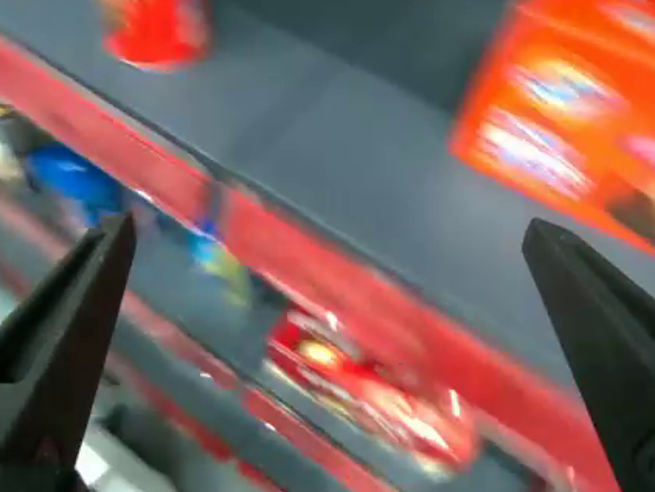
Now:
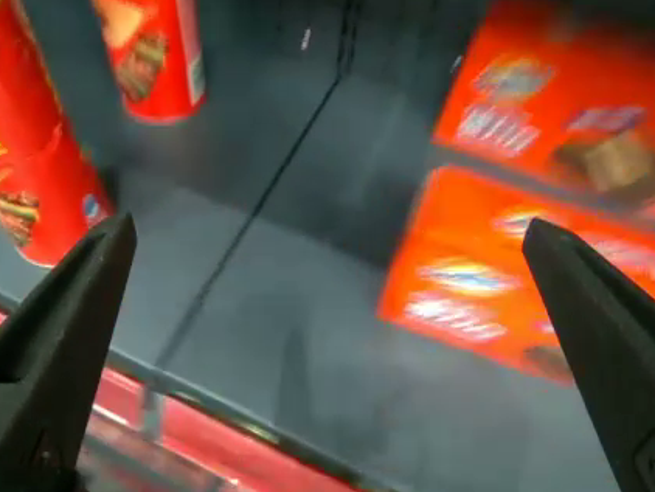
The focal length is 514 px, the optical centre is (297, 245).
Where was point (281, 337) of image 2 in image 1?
[349, 156]
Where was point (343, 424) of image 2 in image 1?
[400, 239]
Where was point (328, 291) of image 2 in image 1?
[402, 127]
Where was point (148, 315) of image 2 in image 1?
[222, 116]
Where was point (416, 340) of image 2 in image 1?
[485, 184]
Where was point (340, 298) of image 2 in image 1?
[413, 135]
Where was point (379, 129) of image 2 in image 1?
[475, 2]
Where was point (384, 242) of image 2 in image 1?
[465, 97]
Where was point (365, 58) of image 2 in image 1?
out of view
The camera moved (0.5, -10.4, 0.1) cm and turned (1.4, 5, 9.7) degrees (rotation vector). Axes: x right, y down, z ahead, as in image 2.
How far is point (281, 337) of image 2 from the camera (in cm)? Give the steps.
Same point in image 1: (349, 156)
Lens distortion: small
With the camera's turn undone = (349, 156) rotated by (-1.4, -5, -9.7) degrees = (290, 165)
Disparity in y = 165 − 337 = -172 px
Pixels from centre = 165 − 245 = -80 px
Depth = (focal length × move down − pixels from centre × move ahead) / disparity = (514 × (-10.4) − (-80) × 0.1) / (-172) = (-5345.6 − (-8)) / (-172) = -5337.6 / (-172) = 31.0 cm
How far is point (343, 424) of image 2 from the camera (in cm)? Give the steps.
Same point in image 1: (400, 239)
Lens distortion: small
With the camera's turn undone = (400, 239) rotated by (-1.4, -5, -9.7) degrees = (353, 238)
Disparity in y = 238 − 424 = -186 px
Pixels from centre = 238 − 245 = -7 px
Depth = (focal length × move down − pixels from centre × move ahead) / disparity = (514 × (-10.4) − (-7) × 0.1) / (-186) = (-5345.6 − (-0.7)) / (-186) = -5344.9 / (-186) = 28.7 cm
